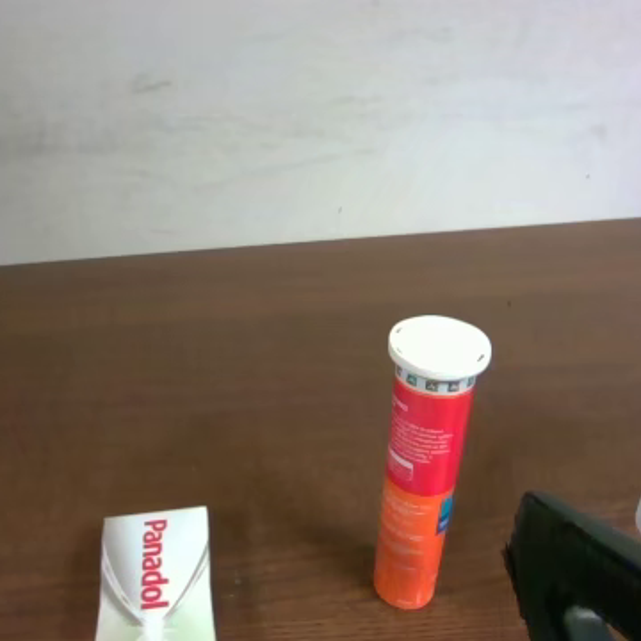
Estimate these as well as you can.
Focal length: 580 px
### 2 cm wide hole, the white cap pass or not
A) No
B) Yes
A

